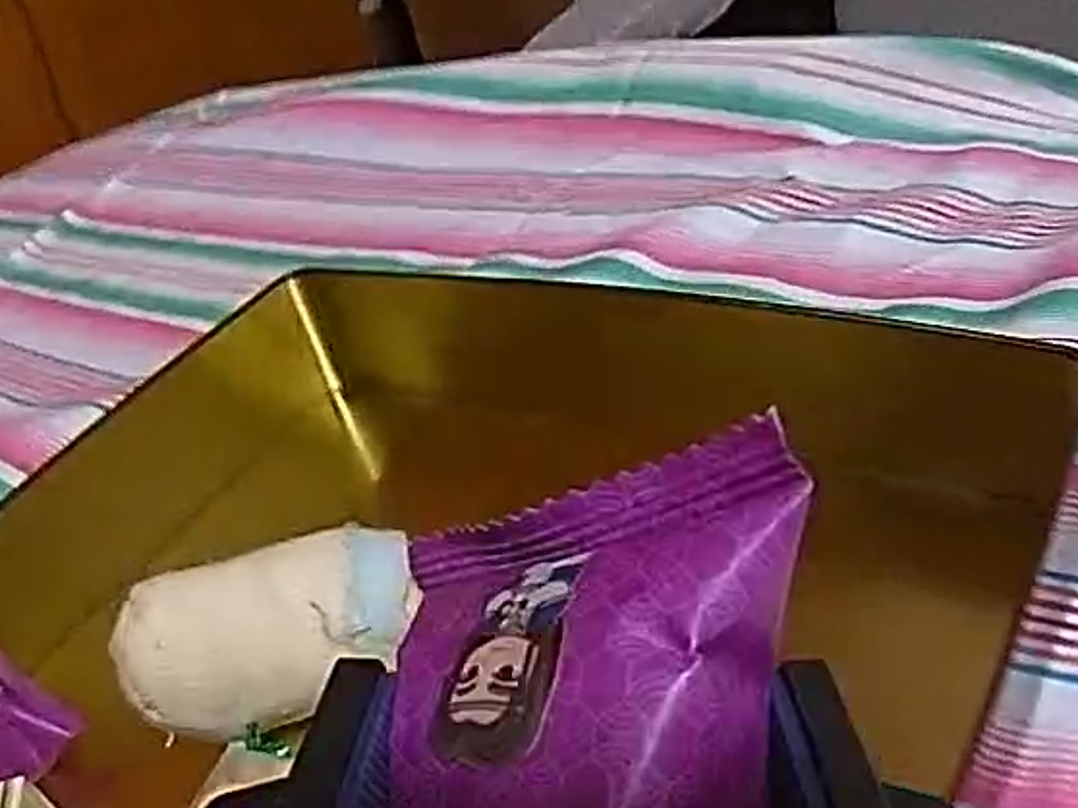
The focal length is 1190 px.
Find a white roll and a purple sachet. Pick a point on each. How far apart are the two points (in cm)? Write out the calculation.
White roll: pixel (221, 650), depth ≈ 25.9 cm
Purple sachet: pixel (586, 660), depth ≈ 10.4 cm
Gap in the image plane ≈ 9.0 cm
Depth gap = 25.9 − 10.4 = 15.5 cm
Straight-line distance = √(gap in the image plane² + depth gap²) = √(9.0² + 15.5²) = 17.9 cm
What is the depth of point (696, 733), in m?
0.099
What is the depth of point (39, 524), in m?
0.335
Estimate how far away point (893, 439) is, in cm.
30.7
